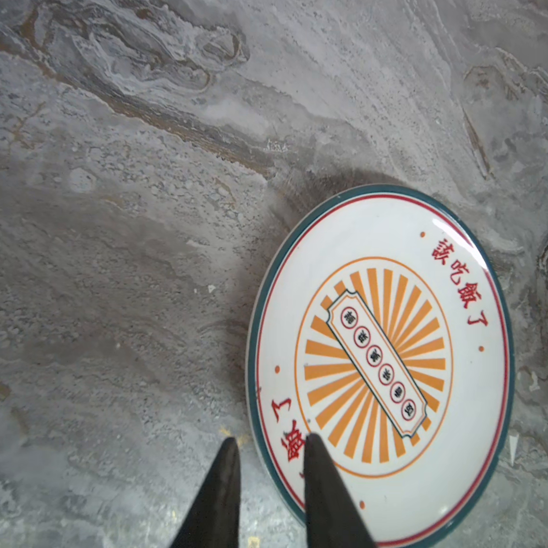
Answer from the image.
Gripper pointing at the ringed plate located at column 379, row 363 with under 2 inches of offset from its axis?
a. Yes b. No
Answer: b
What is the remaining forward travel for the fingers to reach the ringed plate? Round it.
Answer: 3 inches
